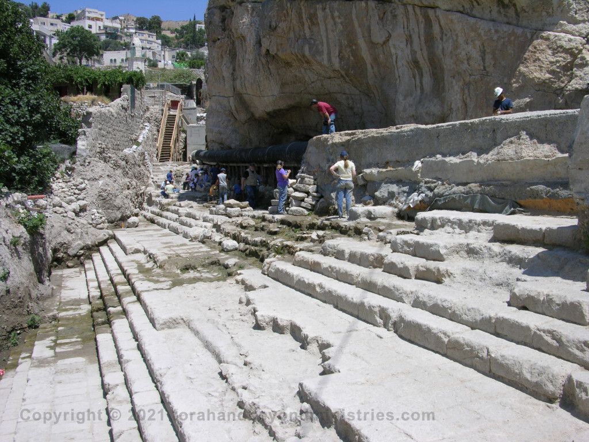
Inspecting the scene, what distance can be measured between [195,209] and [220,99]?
14.3 feet

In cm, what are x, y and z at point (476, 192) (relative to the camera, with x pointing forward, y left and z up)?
(598, -237, 37)

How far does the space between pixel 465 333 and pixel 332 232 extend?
159 inches

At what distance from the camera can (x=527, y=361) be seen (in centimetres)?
281

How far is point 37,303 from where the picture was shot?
7.04 metres

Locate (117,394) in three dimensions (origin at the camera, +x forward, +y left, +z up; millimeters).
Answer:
(4316, 1669, -1632)

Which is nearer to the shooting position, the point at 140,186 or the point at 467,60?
the point at 467,60

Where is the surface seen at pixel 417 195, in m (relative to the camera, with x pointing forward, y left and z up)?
(6.88, -1.85, 0.38)

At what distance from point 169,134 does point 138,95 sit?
348 cm

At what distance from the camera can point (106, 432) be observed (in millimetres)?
4012

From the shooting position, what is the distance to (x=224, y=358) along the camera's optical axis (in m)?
4.16

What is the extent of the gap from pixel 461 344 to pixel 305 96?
437 inches

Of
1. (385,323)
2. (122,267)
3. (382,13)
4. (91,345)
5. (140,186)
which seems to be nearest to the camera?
(385,323)

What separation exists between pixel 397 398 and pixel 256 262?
16.0ft

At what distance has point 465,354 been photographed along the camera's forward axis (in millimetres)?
3203

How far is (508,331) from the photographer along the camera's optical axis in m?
3.19

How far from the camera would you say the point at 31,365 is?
5363 millimetres

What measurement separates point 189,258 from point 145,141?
494 inches

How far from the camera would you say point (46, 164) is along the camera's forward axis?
10.8 m

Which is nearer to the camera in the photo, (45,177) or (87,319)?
(87,319)

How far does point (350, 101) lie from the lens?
12.4 metres

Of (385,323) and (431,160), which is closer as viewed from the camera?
(385,323)

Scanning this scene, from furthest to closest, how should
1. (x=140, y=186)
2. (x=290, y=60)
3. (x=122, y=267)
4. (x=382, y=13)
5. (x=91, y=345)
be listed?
(x=140, y=186)
(x=290, y=60)
(x=382, y=13)
(x=122, y=267)
(x=91, y=345)
